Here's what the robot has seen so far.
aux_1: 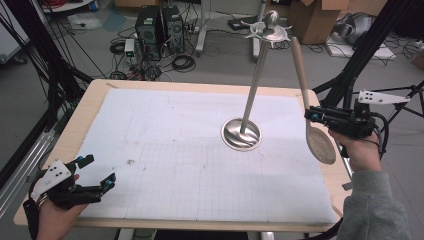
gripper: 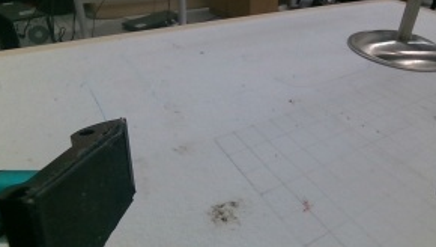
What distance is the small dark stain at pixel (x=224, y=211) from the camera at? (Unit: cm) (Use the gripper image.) 21.8 cm from the camera.
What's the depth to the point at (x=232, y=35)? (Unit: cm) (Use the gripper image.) The point at (x=232, y=35) sits about 48.9 cm away.
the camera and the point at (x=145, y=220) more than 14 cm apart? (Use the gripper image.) yes
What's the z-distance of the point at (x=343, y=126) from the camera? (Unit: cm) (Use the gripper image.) About 29.4 cm from the camera.
